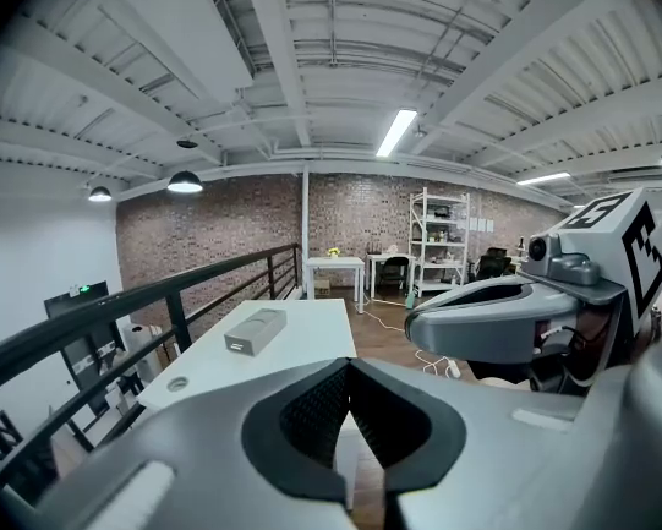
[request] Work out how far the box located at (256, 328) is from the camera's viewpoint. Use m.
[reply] 0.604 meters.
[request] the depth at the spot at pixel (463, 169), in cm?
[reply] 303.8 centimeters.
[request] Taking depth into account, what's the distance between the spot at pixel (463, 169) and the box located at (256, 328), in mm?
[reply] 4421 millimeters.
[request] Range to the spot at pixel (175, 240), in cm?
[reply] 369.1 centimeters.
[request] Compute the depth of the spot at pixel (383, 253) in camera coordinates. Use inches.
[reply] 138.1 inches.
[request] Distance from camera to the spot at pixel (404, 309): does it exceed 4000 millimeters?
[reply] No.
